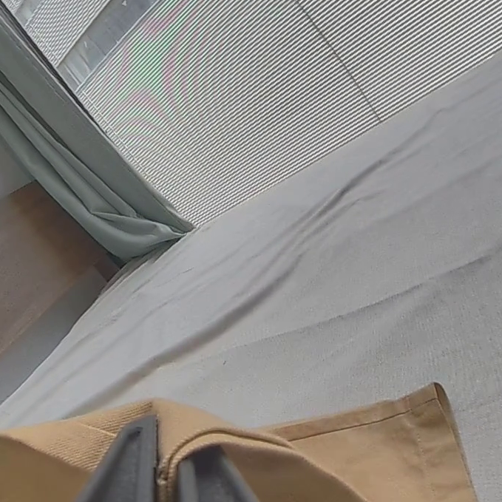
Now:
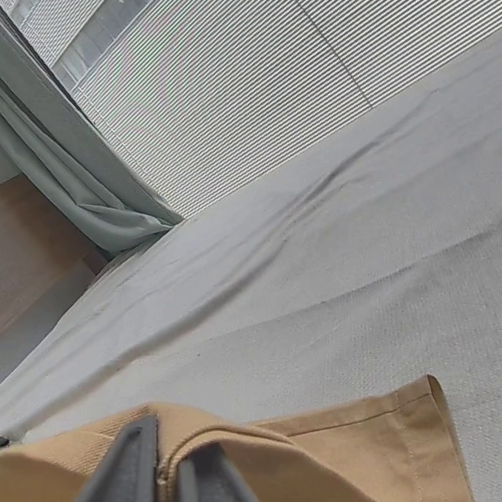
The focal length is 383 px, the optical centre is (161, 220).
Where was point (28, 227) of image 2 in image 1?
[41, 234]
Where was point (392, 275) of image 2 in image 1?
[403, 293]
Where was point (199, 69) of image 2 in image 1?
[211, 81]
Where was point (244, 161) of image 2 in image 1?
[254, 171]
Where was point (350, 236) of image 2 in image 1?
[362, 254]
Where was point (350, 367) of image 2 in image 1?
[366, 375]
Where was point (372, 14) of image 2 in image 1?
[380, 31]
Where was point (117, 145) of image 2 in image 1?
[130, 154]
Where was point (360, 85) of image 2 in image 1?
[367, 99]
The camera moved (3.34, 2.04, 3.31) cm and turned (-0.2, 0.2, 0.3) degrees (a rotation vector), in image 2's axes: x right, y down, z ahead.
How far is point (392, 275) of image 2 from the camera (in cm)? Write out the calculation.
In image 1: (403, 293)
Lens distortion: too large to triangulate
Depth by eye ≈ 29.4 cm
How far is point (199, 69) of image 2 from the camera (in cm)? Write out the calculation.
In image 1: (211, 81)
Lens distortion: too large to triangulate
Depth by eye ≈ 105.9 cm
